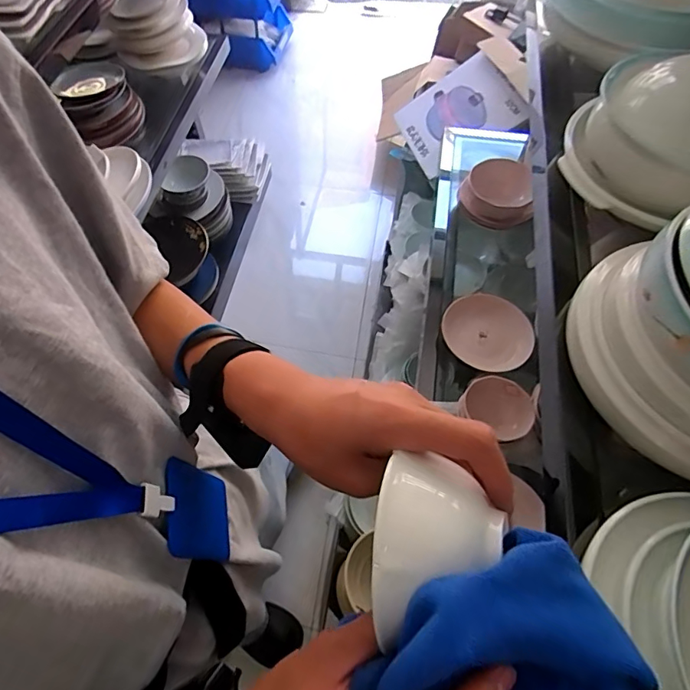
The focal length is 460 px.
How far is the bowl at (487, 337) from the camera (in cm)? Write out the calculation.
Edges: (440, 333), (534, 333)
True span ≈ 19.1 cm
Span in pixels = 534 - 440 = 94 px
Depth = focal length * true span / span in pixels = 460 * 19.1 / 94 = 93.5 cm
